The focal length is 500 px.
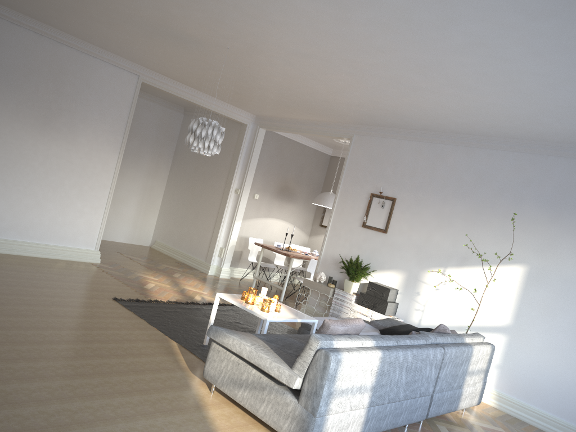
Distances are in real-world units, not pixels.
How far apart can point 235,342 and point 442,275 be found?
3.22m

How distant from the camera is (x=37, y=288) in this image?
505 cm

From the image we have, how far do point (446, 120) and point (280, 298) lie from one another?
3.79 meters

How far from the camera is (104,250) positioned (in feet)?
26.8

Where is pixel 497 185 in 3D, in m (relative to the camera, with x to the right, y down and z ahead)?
(2.32, -0.42, 5.52)

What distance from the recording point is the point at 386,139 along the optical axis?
260 inches

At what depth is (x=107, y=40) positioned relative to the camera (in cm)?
583

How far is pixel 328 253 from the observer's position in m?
6.96

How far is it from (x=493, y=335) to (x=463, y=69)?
2.94 meters

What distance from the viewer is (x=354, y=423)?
3.20 metres

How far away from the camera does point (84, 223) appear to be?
6.78 metres

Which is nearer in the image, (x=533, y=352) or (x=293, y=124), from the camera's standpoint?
(x=533, y=352)

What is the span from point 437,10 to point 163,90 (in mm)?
5074

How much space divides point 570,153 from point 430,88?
1.77m

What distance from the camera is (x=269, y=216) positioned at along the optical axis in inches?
361

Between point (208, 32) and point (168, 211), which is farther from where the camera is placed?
point (168, 211)

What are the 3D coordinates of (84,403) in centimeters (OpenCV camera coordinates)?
(-122, 107, 299)

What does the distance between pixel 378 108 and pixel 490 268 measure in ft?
6.96

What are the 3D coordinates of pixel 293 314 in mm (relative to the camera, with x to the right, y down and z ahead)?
(55, 837, 4624)

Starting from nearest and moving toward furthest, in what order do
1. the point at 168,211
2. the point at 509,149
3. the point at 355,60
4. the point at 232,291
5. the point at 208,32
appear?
1. the point at 355,60
2. the point at 208,32
3. the point at 509,149
4. the point at 232,291
5. the point at 168,211

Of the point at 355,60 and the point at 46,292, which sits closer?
the point at 355,60

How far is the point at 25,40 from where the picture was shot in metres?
5.83

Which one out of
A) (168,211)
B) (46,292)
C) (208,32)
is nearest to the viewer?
(208,32)
